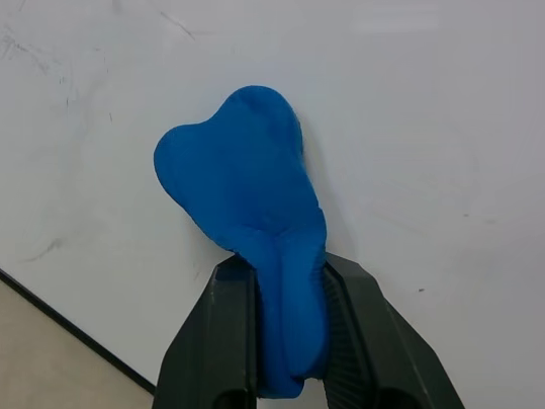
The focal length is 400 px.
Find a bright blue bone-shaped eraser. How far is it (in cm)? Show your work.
Position in the image: (232, 168)
Endpoints: (212, 116), (326, 356)
Size in pixels = √((326 - 212)² + (356 - 116)²) = 266 px
Real size ≈ 6.2 cm
Depth = focal length × real size / size in pixels = 400 × 6.2 / 266 = 9.3 cm
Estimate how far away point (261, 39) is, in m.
0.097
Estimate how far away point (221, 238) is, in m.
0.093
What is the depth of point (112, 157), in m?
0.116
